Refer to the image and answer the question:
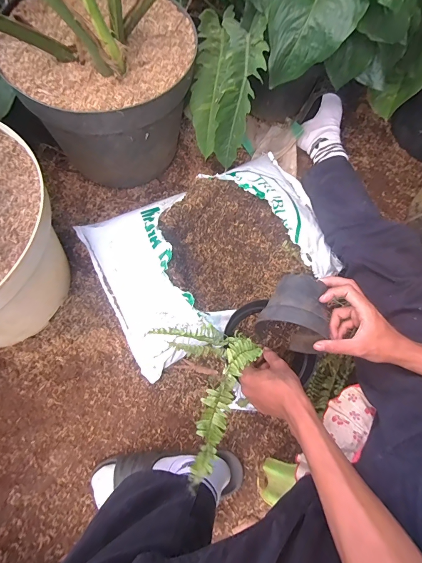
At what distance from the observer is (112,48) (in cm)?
50.7

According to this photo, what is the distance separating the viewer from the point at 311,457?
35.7 centimetres

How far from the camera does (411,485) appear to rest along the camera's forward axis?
1.114 ft

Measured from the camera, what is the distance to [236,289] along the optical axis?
69.9cm

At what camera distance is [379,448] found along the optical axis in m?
0.383

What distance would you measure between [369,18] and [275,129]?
0.346 m

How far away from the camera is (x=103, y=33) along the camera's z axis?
47.9 cm

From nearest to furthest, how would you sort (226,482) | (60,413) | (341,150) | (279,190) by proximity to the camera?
(226,482)
(60,413)
(279,190)
(341,150)

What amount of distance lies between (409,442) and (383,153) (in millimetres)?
817

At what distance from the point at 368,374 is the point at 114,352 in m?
0.486

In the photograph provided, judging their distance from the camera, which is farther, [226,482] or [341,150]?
[341,150]

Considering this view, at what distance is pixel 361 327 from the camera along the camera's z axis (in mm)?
445

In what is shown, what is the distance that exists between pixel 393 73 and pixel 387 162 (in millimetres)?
245

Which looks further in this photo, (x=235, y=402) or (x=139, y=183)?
(x=139, y=183)

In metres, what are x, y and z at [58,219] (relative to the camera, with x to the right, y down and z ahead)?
(-0.375, -0.152, 0.753)

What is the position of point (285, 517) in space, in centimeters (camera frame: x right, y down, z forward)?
(7.2, 22.9, 29.6)

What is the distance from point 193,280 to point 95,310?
229 mm

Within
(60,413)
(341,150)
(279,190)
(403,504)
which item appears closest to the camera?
(403,504)

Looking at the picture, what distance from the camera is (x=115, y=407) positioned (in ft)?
1.996

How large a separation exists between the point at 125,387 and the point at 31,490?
0.761 feet

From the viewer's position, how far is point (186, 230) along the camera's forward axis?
2.219 ft

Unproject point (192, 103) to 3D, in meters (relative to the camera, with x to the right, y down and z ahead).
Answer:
(-0.042, -0.391, 0.670)
